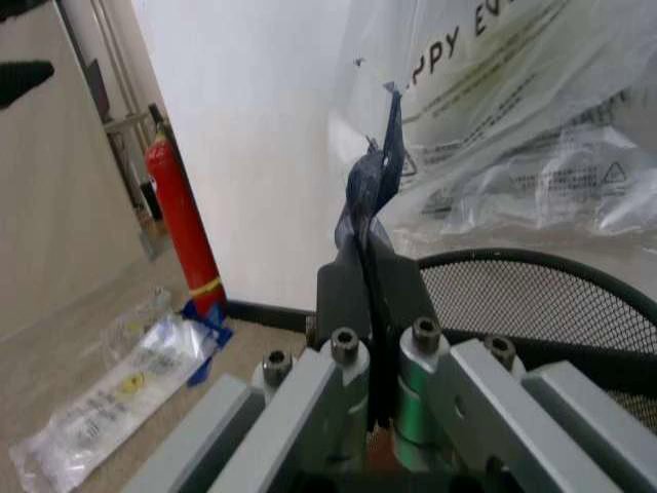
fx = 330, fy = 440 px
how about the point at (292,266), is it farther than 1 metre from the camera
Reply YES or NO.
NO
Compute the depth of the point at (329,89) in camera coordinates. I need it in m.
The point at (329,89) is at a depth of 0.564 metres.
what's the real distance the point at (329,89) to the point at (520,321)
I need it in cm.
Measured in 3D, the distance from the point at (329,89) to the point at (520,321) is 41.2 centimetres.
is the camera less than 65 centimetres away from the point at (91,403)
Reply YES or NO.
NO
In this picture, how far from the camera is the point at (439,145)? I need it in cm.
Along the camera's viewing axis, the point at (439,145) is 43.0 centimetres out.
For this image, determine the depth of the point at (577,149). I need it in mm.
Looking through the camera, the point at (577,149) is about 363 millimetres away.
